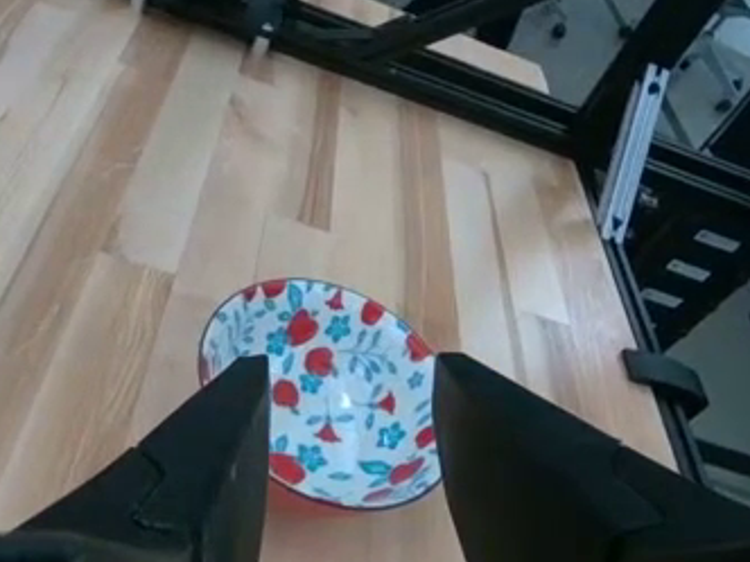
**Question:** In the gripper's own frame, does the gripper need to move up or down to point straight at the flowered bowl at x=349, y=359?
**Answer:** down

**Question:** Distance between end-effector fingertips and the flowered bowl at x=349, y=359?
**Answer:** 10.4 inches

